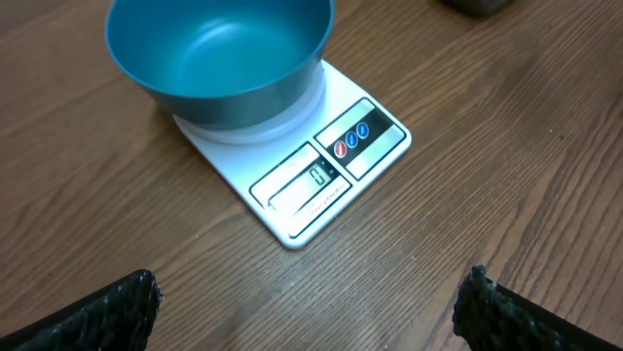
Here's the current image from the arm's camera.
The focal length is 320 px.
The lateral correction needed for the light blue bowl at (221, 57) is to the left.
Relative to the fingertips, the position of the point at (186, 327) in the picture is lower.
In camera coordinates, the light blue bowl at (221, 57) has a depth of 12 inches.
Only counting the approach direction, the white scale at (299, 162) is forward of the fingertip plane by 7 inches.
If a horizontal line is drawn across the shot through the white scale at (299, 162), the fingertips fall below it.
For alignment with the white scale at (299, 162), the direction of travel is left.
